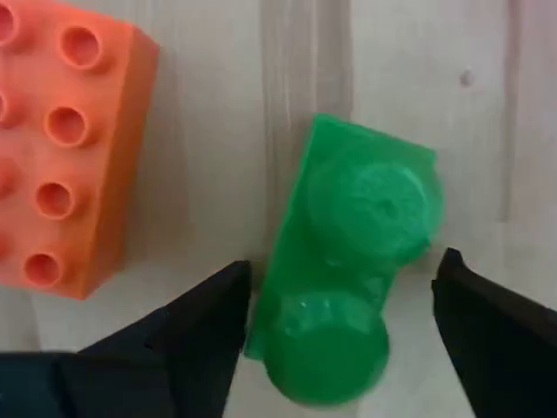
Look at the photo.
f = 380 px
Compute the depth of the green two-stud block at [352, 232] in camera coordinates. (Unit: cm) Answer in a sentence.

By my estimate, the green two-stud block at [352, 232] is 7 centimetres from the camera.

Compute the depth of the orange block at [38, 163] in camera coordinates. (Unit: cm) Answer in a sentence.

By my estimate, the orange block at [38, 163] is 9 centimetres from the camera.

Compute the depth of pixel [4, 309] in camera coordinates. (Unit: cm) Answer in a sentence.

By my estimate, pixel [4, 309] is 11 centimetres from the camera.

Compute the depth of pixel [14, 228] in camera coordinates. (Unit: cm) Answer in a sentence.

By my estimate, pixel [14, 228] is 9 centimetres from the camera.

